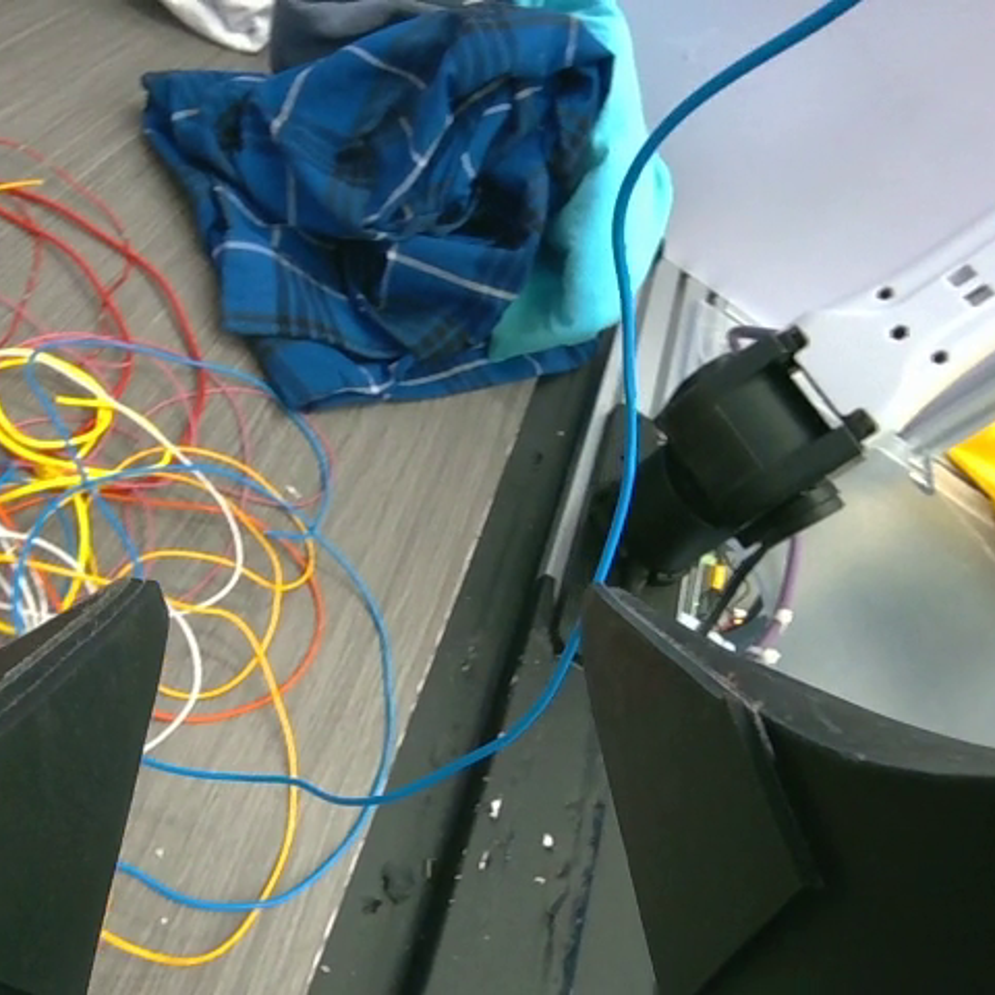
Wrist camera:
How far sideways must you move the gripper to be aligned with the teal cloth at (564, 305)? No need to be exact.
About 11 centimetres to the right, I think.
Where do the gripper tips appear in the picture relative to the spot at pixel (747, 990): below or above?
The gripper tips appear above the spot at pixel (747, 990) in the picture.
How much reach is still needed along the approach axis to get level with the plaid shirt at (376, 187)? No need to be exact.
Still 32 centimetres.
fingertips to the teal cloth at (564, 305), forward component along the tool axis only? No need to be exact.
Something like 30 centimetres.
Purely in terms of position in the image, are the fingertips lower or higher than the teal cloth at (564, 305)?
In the image, the fingertips appear lower than the teal cloth at (564, 305).
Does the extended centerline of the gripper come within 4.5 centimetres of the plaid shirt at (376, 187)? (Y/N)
N.
